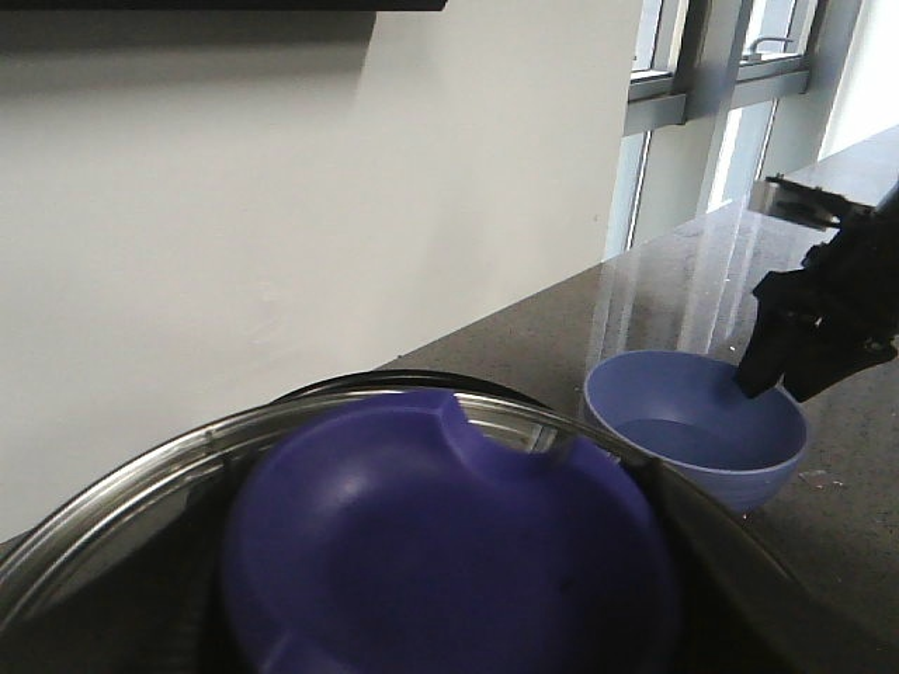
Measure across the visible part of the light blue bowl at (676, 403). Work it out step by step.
True size ≈ 15.0 cm
Edge pixels: (615, 356), (791, 473)
Size in the image = √((791 − 615)² + (473 − 356)²) = 211 px
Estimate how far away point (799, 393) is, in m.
0.476
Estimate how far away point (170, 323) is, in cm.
44.9
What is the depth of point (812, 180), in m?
1.204
